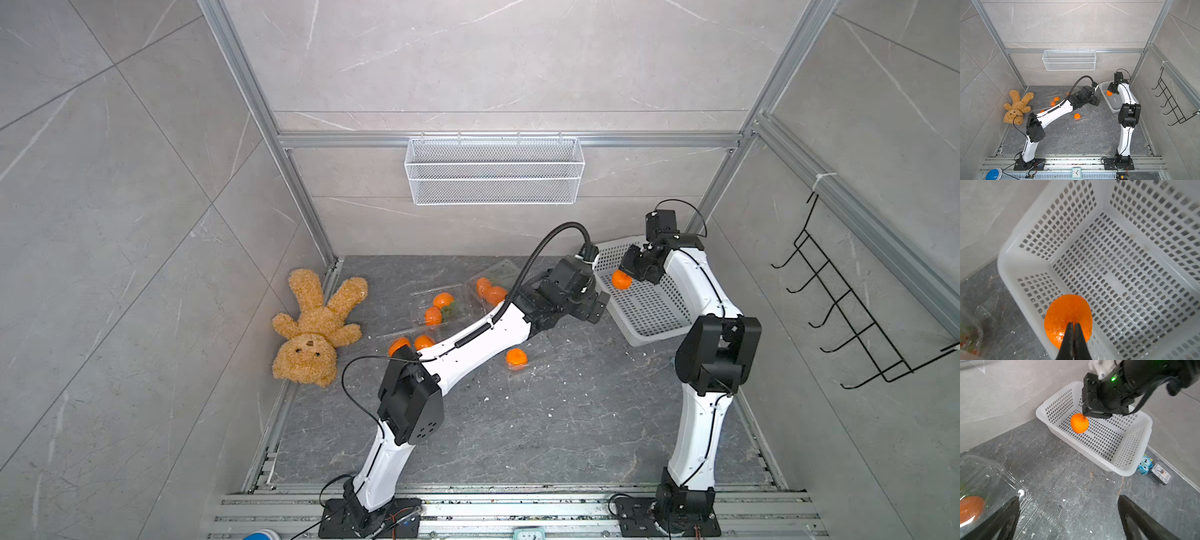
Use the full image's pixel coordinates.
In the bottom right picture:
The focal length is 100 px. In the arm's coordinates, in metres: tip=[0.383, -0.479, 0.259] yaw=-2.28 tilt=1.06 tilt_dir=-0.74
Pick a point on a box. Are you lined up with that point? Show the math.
Box: pixel (972, 483)
Where the gripper would land if it went straight down: (1065, 513)
Gap right in the image ≈ -0.290 m
Gap up in the image ≈ 0.073 m
Image right, in the arm's axes = (cos(yaw), sin(yaw)) = (cos(-2.28), sin(-2.28)) = (-0.651, -0.759)
Image up, in the arm's axes = (-sin(yaw), cos(yaw)) = (0.759, -0.651)
Move = gap right · image right + gap up · image up = -0.290 · (-0.651, -0.759) + 0.073 · (0.759, -0.651) = (0.244, 0.173) m
Target = tip + move = (0.383, -0.479) + (0.244, 0.173) = (0.627, -0.306) m
Distance to move = √(0.244² + 0.173²) = 0.299 m
Lined up (within 0.02 m)? 0.299 ≥ 0.02, so no
